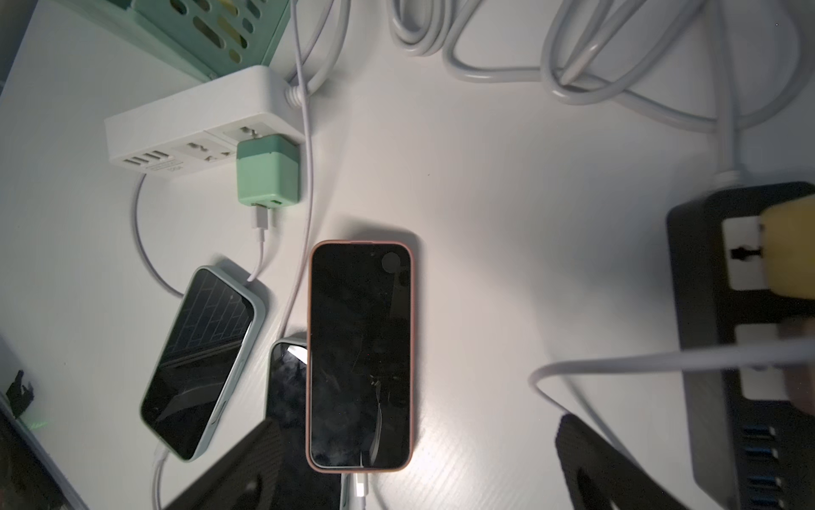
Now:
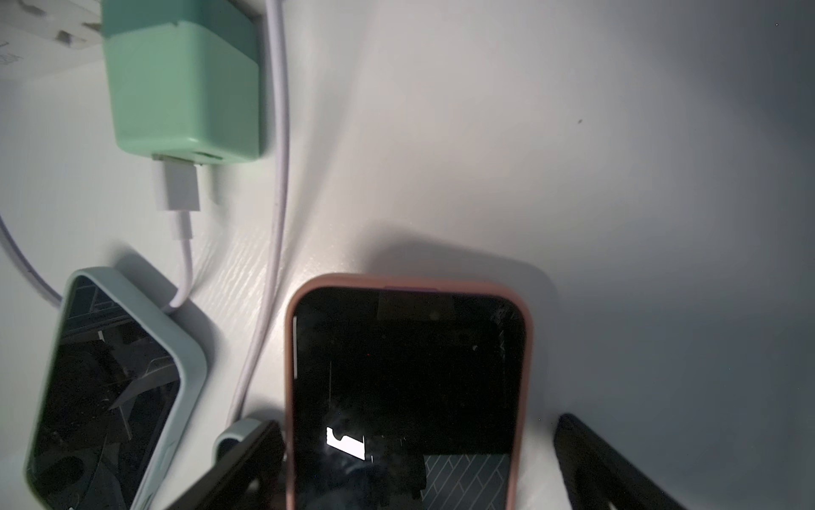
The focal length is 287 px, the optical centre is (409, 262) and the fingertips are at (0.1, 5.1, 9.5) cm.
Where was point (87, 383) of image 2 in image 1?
[196, 332]
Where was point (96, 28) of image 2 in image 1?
[227, 154]
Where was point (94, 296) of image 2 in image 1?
[205, 281]
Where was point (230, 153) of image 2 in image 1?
[286, 200]
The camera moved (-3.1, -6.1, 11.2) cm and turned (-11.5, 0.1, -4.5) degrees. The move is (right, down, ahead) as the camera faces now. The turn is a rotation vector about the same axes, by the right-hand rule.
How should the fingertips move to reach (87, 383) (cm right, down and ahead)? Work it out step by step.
Same point in image 1: (196, 332)
Lens distortion: small
Corrected for the turn = (196, 332) rotated by (11.5, -0.1, 4.5) degrees = (197, 257)
Shift in y = 257 − 383 = -126 px
Pixels from centre = 257 − 262 = -5 px
Depth = (focal length × move down − pixels from centre × move ahead) ÷ shift = (287 × (-6.1) − (-5) × 11.2) ÷ (-126) = (-1750.7 − (-56)) ÷ (-126) = -1694.7 ÷ (-126) = 13.5 cm
Right of the camera ≈ -15.3 cm
Down from the camera ≈ 5.3 cm
Offset = (right, down, depth) − fingertips = (-15.3, 5.3, 13.5) − (0.1, 5.1, 9.5) = (-15.4, 0.2, 4.0) cm
Between the fingers? no
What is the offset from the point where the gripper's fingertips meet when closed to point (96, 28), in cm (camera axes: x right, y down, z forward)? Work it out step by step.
Same point in image 1: (227, 154)
Lens distortion: small
Corrected for the turn = (227, 154) rotated by (11.5, -0.1, 4.5) degrees = (218, 65)
Shift in x = 218 − 96 = 122 px
Pixels from centre = 218 − 409 = -191 px
Depth = (focal length × move right − pixels from centre × move ahead) ÷ shift = (287 × (-3.1) − (-191) × 11.2) ÷ 122 = (-889.7 − (-2139.2)) ÷ 122 = 1249.5 ÷ 122 = 10.2 cm
Right of the camera ≈ -11.2 cm
Down from the camera ≈ -7.8 cm
Offset = (right, down, depth) − fingertips = (-11.2, -7.8, 10.2) − (0.1, 5.1, 9.5) = (-11.3, -12.9, 0.7) cm
Between the fingers? no
